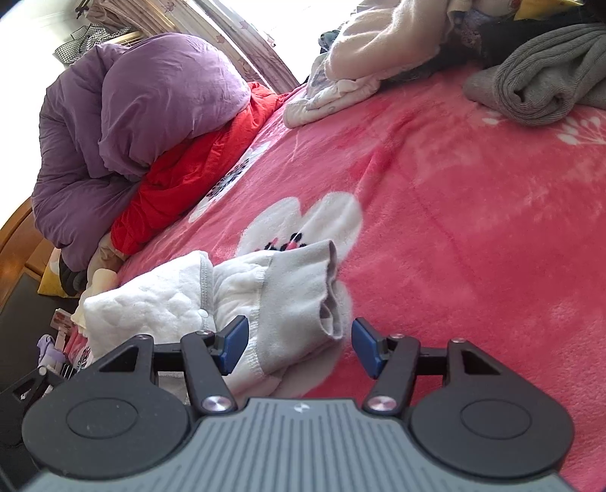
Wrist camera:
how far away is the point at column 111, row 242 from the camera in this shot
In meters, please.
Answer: Approx. 0.698m
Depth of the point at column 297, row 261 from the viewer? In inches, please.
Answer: Approx. 8.5in
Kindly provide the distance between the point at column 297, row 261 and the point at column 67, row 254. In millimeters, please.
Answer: Approx. 901mm
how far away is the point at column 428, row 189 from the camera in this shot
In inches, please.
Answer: Approx. 8.1in
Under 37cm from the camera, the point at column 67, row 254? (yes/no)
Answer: No
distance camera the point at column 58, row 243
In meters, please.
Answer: Approx. 0.666m
